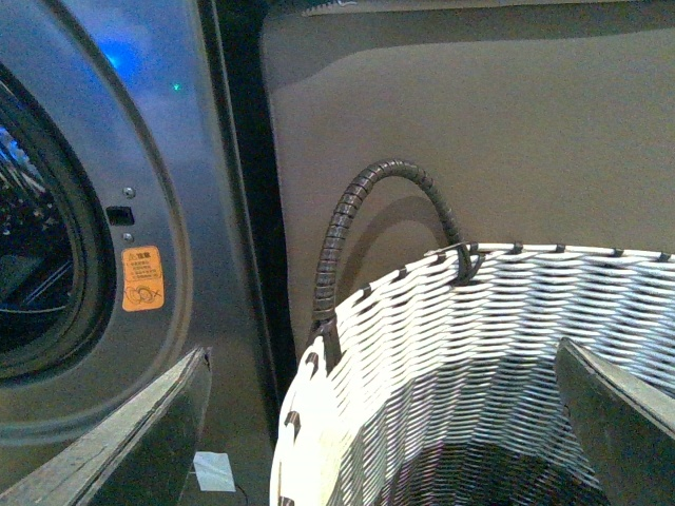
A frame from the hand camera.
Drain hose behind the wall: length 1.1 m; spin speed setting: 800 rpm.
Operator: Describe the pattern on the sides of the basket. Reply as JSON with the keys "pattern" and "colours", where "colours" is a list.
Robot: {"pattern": "striped weave", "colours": ["white", "black"]}
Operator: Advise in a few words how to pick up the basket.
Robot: Grip it by its dark, wrapped handle.
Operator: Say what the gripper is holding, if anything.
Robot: Nothing
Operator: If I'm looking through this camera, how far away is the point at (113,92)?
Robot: 26.1 centimeters
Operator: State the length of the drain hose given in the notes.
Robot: 1.1 m
